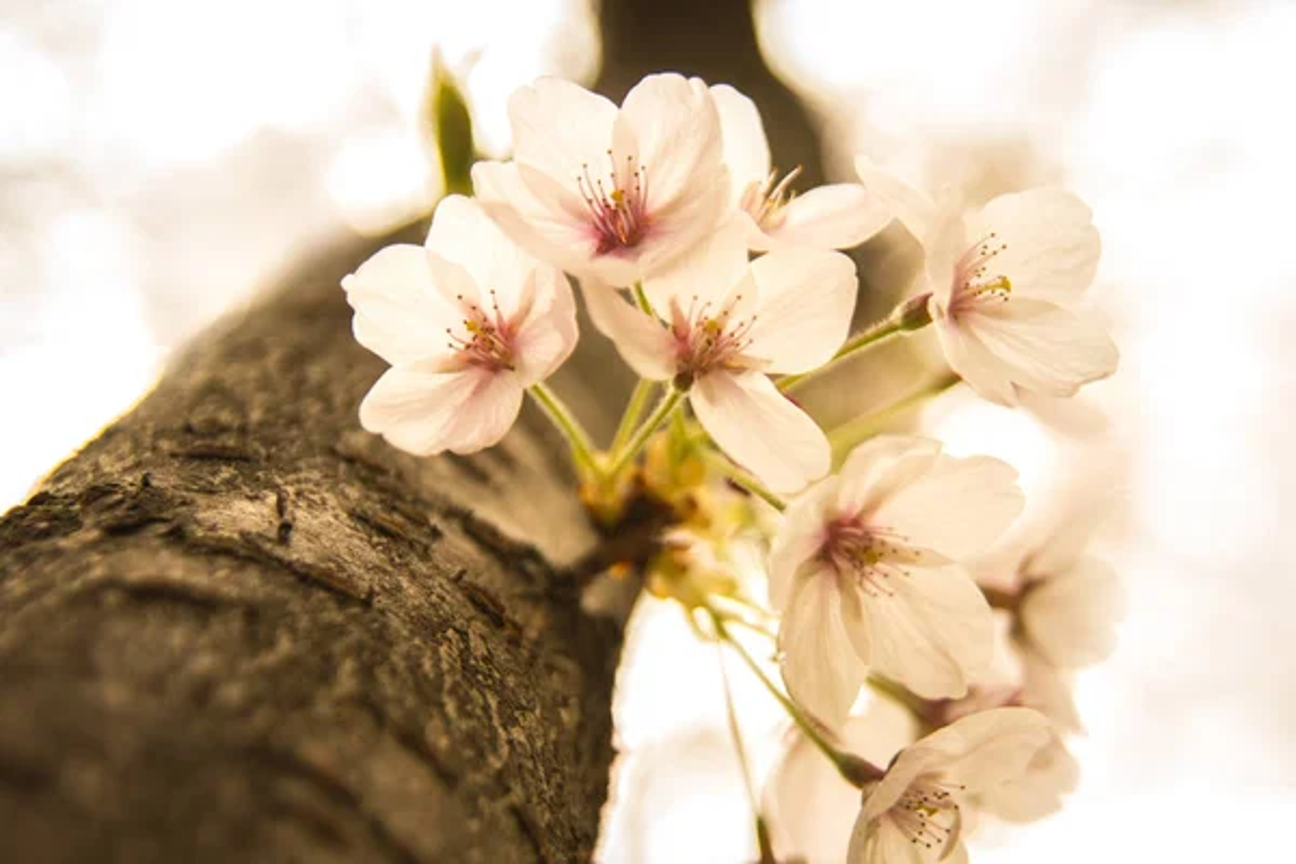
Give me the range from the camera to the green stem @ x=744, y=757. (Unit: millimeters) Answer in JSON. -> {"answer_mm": 162}
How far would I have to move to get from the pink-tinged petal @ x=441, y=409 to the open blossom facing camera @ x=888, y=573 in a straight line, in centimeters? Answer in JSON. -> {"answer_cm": 5.9}
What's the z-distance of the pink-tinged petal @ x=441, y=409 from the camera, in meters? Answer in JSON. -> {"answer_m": 0.140}
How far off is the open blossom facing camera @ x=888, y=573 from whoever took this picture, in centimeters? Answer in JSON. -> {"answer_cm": 14.1}
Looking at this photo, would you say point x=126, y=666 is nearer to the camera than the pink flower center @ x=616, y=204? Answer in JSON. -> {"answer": true}
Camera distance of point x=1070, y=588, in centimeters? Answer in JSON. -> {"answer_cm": 16.9}
